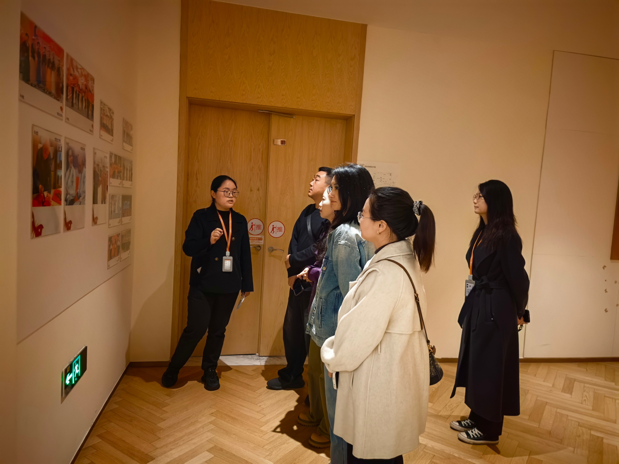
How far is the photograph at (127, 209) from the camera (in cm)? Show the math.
Endpoints: (126, 194), (126, 223)
Actual span: about 20.9 cm
Apparent span = 223 - 194 = 29 px
Focal length: about 430 px
Depth = focal length * actual span / apparent span = 430 * 20.9 / 29 = 309.9 cm
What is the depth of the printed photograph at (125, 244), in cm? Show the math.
Endpoints: (126, 229), (125, 258)
Actual span: about 21.6 cm
Apparent span = sqrt((126 - 125)^2 + (258 - 229)^2) = 29 px
Depth = focal length * actual span / apparent span = 430 * 21.6 / 29 = 320.3 cm
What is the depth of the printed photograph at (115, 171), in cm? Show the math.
Endpoints: (115, 154), (115, 186)
Actual span: about 20.9 cm
Apparent span = 186 - 154 = 32 px
Depth = focal length * actual span / apparent span = 430 * 20.9 / 32 = 280.8 cm
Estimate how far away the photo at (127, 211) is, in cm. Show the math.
Endpoints: (126, 194), (126, 223)
Actual span: about 21.0 cm
Apparent span = 223 - 194 = 29 px
Depth = focal length * actual span / apparent span = 430 * 21.0 / 29 = 311.4 cm
